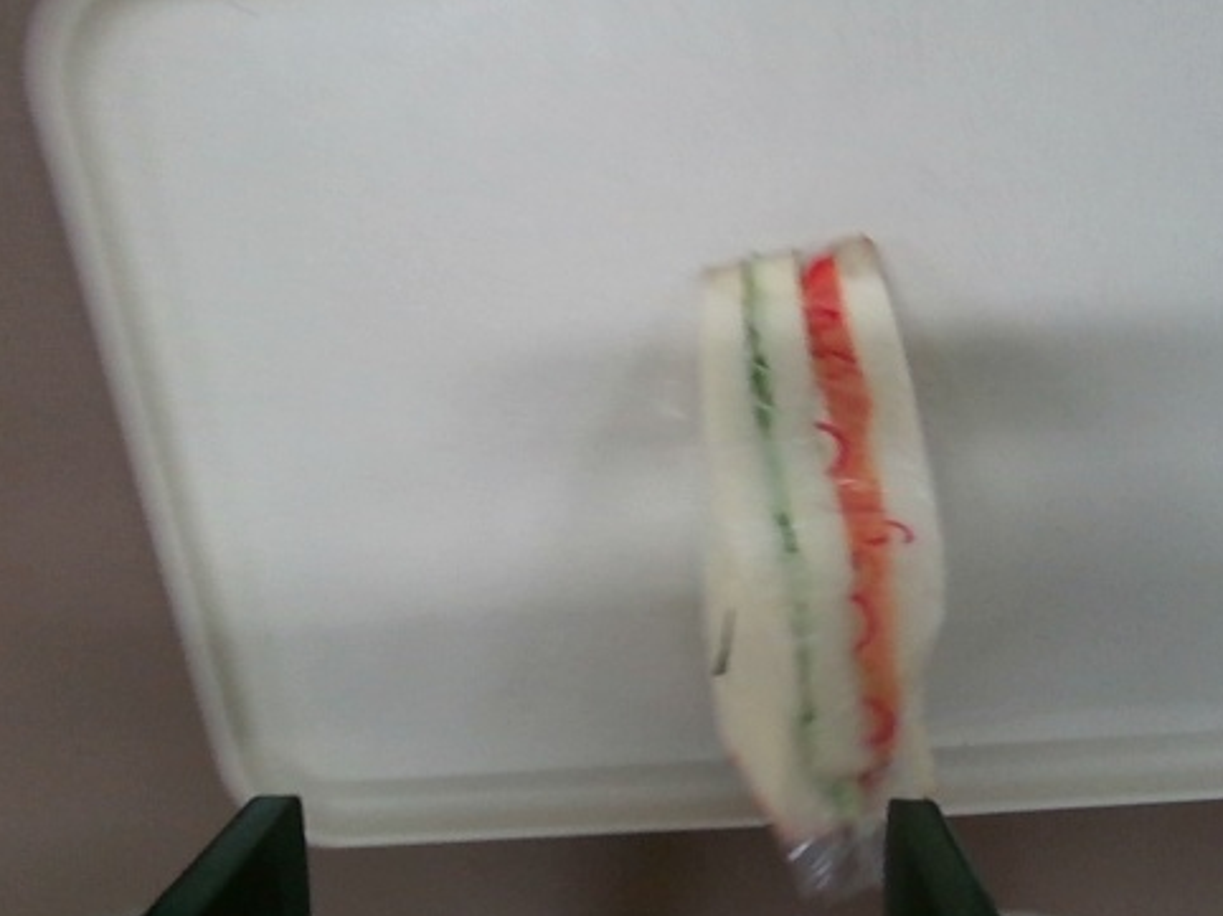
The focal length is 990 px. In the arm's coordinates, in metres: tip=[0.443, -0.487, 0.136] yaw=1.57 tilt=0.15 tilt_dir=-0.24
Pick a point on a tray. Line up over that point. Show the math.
Tray: pixel (140, 381)
Spot straight below the gripper: (649, 527)
Offset right in the picture ≈ -0.146 m
Offset up in the picture ≈ 0.047 m
Picture right, in the arm's axes = (cos(yaw), sin(yaw)) = (cos(1.57), sin(1.57)) = (0.001, 1.000)
Picture up, in the arm's axes = (-sin(yaw), cos(yaw)) = (-1.000, 0.001)
Move = offset right × picture right + offset up × picture up = -0.146 × (0.001, 1.000) + 0.047 × (-1.000, 0.001) = (-0.047, -0.146) m
New position = tip + move = (0.443, -0.487) + (-0.047, -0.146) = (0.396, -0.633) m
Length of the move = √((-0.047)² + (-0.146)²) = 0.153 m
Lined up before the move (within 0.02 m)? 0.153 ≥ 0.02, so no
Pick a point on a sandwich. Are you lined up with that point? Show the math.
Sandwich: pixel (823, 562)
Spot straight below the gripper: (649, 527)
Offset right in the picture ≈ 0.044 m
Offset up in the picture ≈ 0.016 m (as if seen from straight overhead; perspective puts the point's pixel below the landing spot)
Picture right, in the arm's axes = (cos(yaw), sin(yaw)) = (cos(1.57), sin(1.57)) = (0.001, 1.000)
Picture up, in the arm's axes = (-sin(yaw), cos(yaw)) = (-1.000, 0.001)
Move = offset right × picture right + offset up × picture up = 0.044 × (0.001, 1.000) + 0.016 × (-1.000, 0.001) = (-0.016, 0.044) m
New position = tip + move = (0.443, -0.487) + (-0.016, 0.044) = (0.427, -0.443) m
Length of the move = √((-0.016)² + 0.044²) = 0.047 m
Lined up (within 0.02 m)? 0.047 ≥ 0.02, so no
